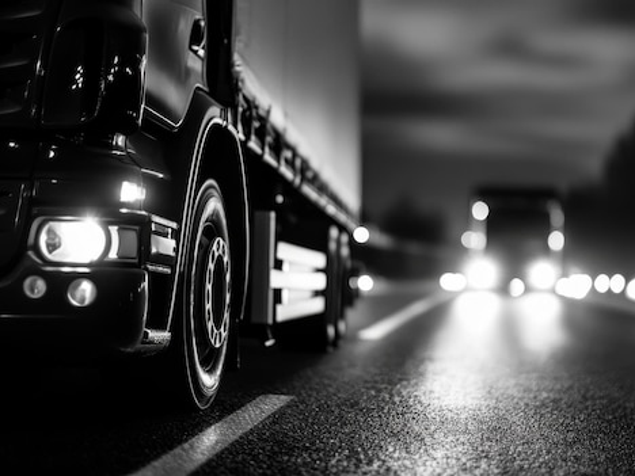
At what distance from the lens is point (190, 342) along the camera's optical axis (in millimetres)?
5455

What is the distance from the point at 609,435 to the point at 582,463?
2.99 feet

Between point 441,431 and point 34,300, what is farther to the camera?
point 441,431

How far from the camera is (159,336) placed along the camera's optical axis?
15.9ft

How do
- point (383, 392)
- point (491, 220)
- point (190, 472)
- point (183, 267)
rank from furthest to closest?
1. point (491, 220)
2. point (383, 392)
3. point (183, 267)
4. point (190, 472)

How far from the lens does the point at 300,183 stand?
8668mm

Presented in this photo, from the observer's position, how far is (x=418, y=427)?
18.5 ft

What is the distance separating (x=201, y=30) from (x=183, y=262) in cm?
120

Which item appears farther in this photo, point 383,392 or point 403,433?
point 383,392

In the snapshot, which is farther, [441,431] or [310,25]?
[310,25]

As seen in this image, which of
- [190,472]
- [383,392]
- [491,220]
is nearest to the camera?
[190,472]

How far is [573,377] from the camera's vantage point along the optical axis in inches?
339

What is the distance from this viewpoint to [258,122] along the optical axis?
680cm

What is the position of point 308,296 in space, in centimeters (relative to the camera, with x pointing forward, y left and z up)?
(889, 7, -48)

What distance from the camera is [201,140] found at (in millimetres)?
5355

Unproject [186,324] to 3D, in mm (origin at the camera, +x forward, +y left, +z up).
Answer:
(5377, 652, -433)

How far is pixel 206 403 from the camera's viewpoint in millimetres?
5868

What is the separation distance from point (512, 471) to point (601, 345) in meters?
8.59

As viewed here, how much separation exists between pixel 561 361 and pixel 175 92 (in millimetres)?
6167

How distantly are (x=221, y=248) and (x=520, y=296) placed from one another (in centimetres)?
3227

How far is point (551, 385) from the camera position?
26.1 ft

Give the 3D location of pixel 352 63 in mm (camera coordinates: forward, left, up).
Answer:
(13423, -433, 2190)

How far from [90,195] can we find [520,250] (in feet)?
113
